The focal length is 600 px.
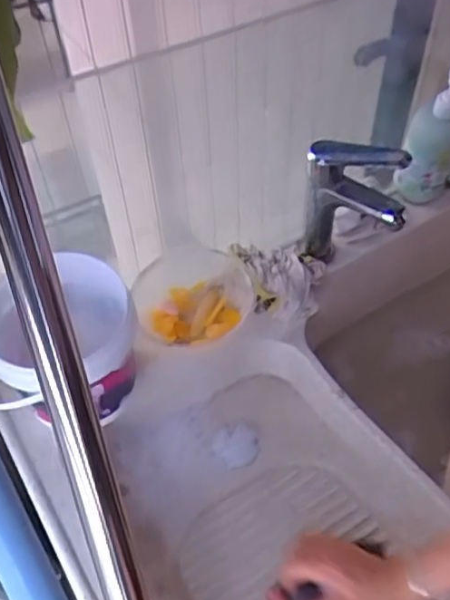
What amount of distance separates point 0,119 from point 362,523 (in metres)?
0.550

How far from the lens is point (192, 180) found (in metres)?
0.953

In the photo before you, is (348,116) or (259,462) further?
(348,116)

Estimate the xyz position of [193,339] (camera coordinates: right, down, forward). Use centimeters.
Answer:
(-3.6, 4.6, 69.8)

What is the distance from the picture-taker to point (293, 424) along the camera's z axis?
766mm

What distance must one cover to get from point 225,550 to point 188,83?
57.5 cm

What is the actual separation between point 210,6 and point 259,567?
0.670 meters

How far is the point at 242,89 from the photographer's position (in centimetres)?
83.2

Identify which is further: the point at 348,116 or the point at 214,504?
the point at 348,116

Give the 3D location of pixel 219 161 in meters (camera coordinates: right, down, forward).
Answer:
(-0.009, -0.214, 0.941)

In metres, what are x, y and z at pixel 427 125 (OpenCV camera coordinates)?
(0.259, -0.222, 0.769)

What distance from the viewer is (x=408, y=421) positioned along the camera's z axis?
2.619 feet

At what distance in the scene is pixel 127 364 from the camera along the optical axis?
610 millimetres

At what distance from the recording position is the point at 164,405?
795 millimetres

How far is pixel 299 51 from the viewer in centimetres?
83.4

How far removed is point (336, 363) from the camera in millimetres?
874

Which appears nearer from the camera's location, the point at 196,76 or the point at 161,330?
the point at 161,330

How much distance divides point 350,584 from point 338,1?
2.413 ft

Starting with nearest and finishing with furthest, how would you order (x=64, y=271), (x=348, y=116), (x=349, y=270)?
(x=64, y=271) → (x=349, y=270) → (x=348, y=116)

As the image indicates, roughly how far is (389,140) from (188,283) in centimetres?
51.0

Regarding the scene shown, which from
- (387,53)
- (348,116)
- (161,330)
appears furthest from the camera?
(348,116)

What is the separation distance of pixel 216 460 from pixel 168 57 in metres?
0.498

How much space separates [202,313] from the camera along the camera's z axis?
72.6 centimetres
